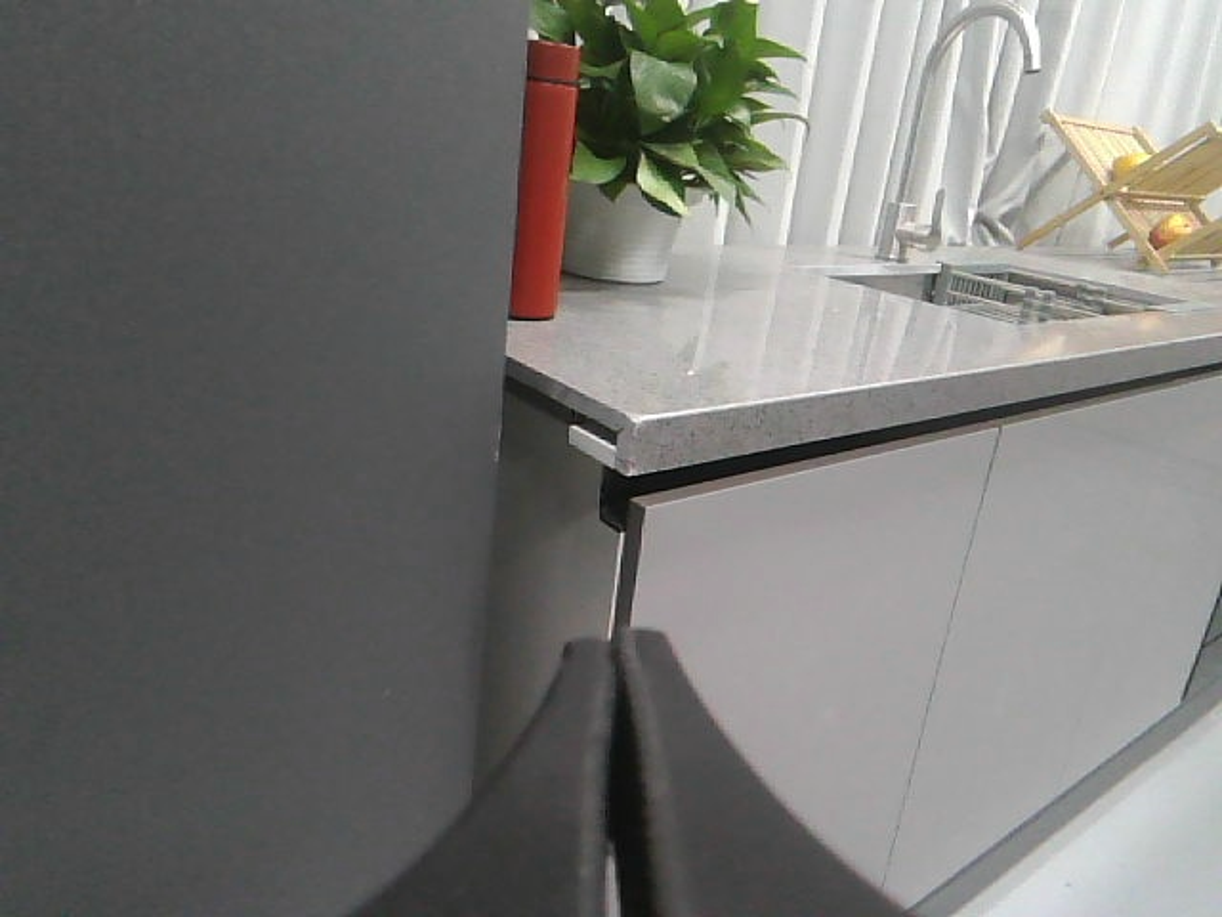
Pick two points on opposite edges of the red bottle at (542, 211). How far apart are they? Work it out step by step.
Actual span ≈ 22.9 cm
Endpoints: (536, 317), (554, 43)
Apparent span = √((554 - 536)² + (317 - 43)²) = 275 px
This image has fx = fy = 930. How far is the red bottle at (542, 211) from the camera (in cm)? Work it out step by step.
Distance from the camera = focal length × actual span / apparent span = 930 × 22.9 / 275 = 77.4 cm
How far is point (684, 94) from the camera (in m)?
0.927
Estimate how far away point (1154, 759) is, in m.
1.679
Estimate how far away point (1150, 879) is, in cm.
140.4
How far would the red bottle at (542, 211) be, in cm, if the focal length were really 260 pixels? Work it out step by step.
Distance from the camera = focal length × actual span / apparent span = 260 × 22.9 / 275 = 21.7 cm
